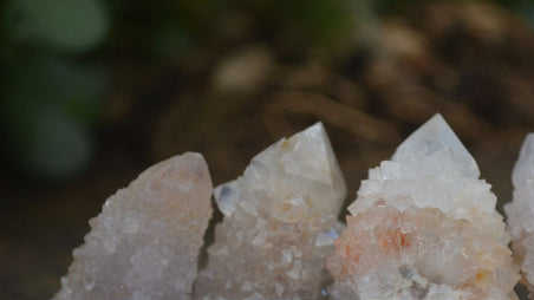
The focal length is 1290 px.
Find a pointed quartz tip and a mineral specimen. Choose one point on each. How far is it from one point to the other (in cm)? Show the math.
Pointed quartz tip: pixel (295, 163), depth ≈ 25.1 cm
Mineral specimen: pixel (424, 254), depth ≈ 24.2 cm
Gap in the image plane ≈ 3.0 cm
Depth gap = 25.1 - 24.2 = 0.9 cm
Distance = sqrt(gap in the image plane^2 + depth gap^2) = sqrt(3.0^2 + 0.9^2) = 3.1 cm
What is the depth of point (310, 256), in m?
0.253
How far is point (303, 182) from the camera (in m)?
0.251
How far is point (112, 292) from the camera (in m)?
0.252
